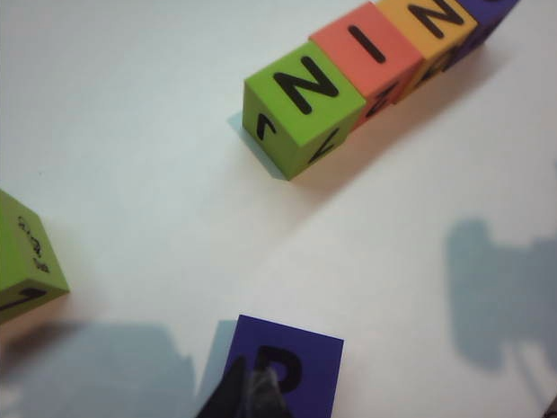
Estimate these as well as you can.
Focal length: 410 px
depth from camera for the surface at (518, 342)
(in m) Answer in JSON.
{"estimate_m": 0.249}
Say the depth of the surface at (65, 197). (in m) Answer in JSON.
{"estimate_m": 0.249}
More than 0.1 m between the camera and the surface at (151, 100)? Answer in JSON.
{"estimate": true}
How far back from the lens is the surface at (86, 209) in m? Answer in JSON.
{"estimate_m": 0.248}
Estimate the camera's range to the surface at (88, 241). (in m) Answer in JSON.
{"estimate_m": 0.242}
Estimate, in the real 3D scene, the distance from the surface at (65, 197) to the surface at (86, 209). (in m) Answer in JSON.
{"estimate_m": 0.015}
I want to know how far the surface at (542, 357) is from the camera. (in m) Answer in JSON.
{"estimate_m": 0.247}
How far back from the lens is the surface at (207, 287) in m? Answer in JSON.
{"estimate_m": 0.241}
